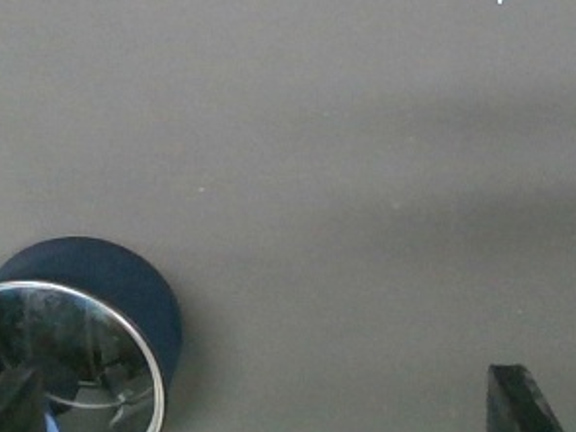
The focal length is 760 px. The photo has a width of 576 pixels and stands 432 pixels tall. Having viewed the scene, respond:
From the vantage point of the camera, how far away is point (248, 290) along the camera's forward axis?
59.2cm

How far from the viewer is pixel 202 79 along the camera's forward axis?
1.742 feet

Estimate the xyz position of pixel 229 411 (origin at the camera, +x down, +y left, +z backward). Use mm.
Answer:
(156, 47, -635)

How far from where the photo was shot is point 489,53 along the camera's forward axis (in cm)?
51.0

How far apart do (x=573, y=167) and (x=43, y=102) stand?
1.261 ft

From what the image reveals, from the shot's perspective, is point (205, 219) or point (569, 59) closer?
point (569, 59)

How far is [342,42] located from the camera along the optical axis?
514 mm

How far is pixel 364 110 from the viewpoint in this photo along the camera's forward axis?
0.532 m

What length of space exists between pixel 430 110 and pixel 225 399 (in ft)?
0.939

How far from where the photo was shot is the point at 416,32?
20.00 inches

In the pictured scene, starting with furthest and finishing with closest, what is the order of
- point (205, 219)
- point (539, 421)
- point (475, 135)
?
1. point (205, 219)
2. point (475, 135)
3. point (539, 421)

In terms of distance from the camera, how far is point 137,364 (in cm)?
54.8

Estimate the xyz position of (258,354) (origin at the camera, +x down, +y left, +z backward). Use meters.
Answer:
(0.107, 0.022, -0.613)

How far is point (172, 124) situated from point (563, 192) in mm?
287

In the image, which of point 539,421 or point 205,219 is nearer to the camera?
point 539,421

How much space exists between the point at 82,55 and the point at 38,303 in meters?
0.174

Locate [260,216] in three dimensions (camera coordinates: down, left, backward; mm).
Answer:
(-1, 20, -568)

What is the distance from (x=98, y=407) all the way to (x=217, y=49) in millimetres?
272

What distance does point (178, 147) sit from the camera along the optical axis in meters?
0.552

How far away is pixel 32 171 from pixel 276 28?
0.212 m

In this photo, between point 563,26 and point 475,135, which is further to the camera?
point 475,135

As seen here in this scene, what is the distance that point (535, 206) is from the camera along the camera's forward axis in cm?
55.0

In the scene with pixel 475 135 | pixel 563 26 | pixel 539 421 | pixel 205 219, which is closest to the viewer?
pixel 539 421
